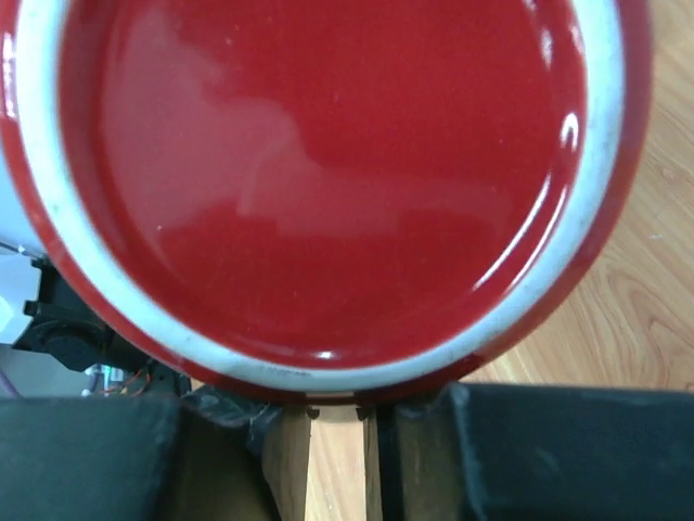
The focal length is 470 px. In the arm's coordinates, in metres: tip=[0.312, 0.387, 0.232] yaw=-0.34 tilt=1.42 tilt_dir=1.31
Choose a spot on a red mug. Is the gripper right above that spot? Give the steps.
Red mug: pixel (324, 176)
Spot straight below the gripper: (487, 423)
Gap right in the picture ≈ 0.041 m, ignoring height (the point only appears left of the landing spot because of the viewpoint)
Gap up in the picture ≈ -0.008 m, ignoring height (the point only appears above the landing spot because of the viewpoint)
Picture right, in the arm's axes = (cos(yaw), sin(yaw)) = (cos(-0.34), sin(-0.34)) = (0.943, -0.333)
Picture up, in the arm's axes = (-sin(yaw), cos(yaw)) = (0.333, 0.943)
Move = gap right × picture right + gap up × picture up = 0.041 × (0.943, -0.333) + (-0.008) × (0.333, 0.943) = (0.036, -0.021) m
Goal = tip + move = (0.312, 0.387) + (0.036, -0.021) = (0.348, 0.366) m
Length of the move = √(0.036² + (-0.021)²) = 0.042 m
Lined up (within 0.02 m)? 0.042 ≥ 0.02, so no
